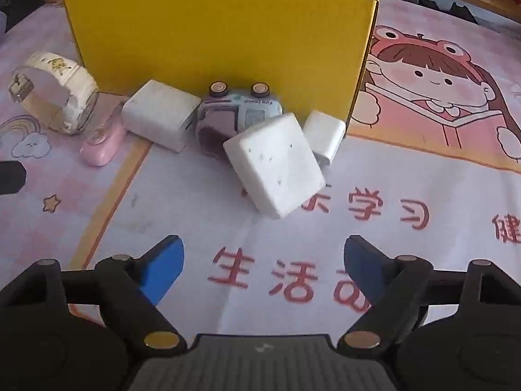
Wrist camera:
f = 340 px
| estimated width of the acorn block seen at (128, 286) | No acorn block visible |
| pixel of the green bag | Not in this picture |
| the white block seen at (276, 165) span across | 2 in |
